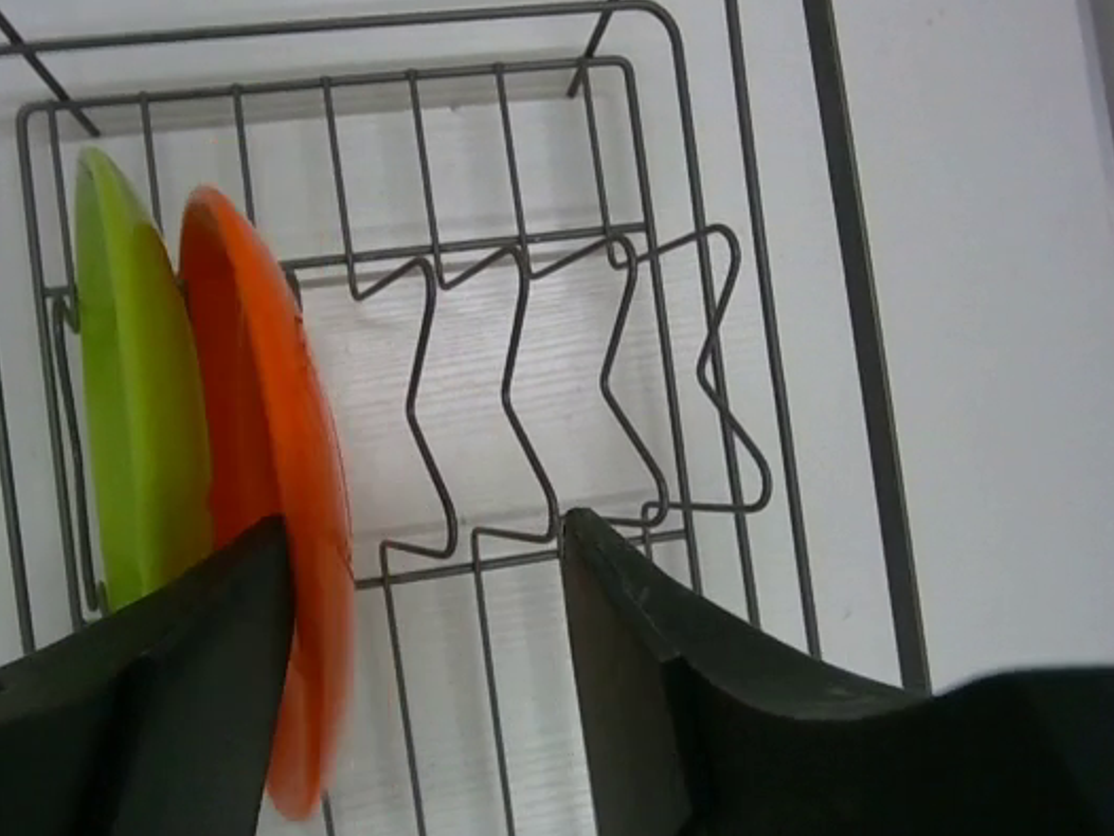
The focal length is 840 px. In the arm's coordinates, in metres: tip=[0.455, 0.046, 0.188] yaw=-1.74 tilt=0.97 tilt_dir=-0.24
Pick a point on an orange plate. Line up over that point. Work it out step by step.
Orange plate: pixel (265, 479)
Going straight down, the gripper lands at: (403, 513)
Gap right in the picture ≈ -0.032 m
Gap up in the picture ≈ 0.010 m
Picture right, in the arm's axes = (cos(yaw), sin(yaw)) = (cos(-1.74), sin(-1.74)) = (-0.168, -0.986)
Picture up, in the arm's axes = (-sin(yaw), cos(yaw)) = (0.986, -0.168)
Move = gap right · picture right + gap up · picture up = -0.032 · (-0.168, -0.986) + 0.010 · (0.986, -0.168) = (0.015, 0.030) m
Goal = tip + move = (0.455, 0.046) + (0.015, 0.030) = (0.470, 0.076) m
Length of the move = √(0.015² + 0.030²) = 0.034 m
Lined up to begin with (within 0.02 m)? 0.034 ≥ 0.02, so no
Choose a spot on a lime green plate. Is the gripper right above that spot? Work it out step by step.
Lime green plate: pixel (142, 382)
Going straight down, the gripper lands at: (403, 513)
Gap right in the picture ≈ -0.052 m
Gap up in the picture ≈ 0.028 m
Picture right, in the arm's axes = (cos(yaw), sin(yaw)) = (cos(-1.74), sin(-1.74)) = (-0.168, -0.986)
Picture up, in the arm's axes = (-sin(yaw), cos(yaw)) = (0.986, -0.168)
Move = gap right · picture right + gap up · picture up = -0.052 · (-0.168, -0.986) + 0.028 · (0.986, -0.168) = (0.036, 0.047) m
Goal = tip + move = (0.455, 0.046) + (0.036, 0.047) = (0.491, 0.093) m
Length of the move = √(0.036² + 0.047²) = 0.059 m
Lined up (within 0.02 m)? 0.059 ≥ 0.02, so no
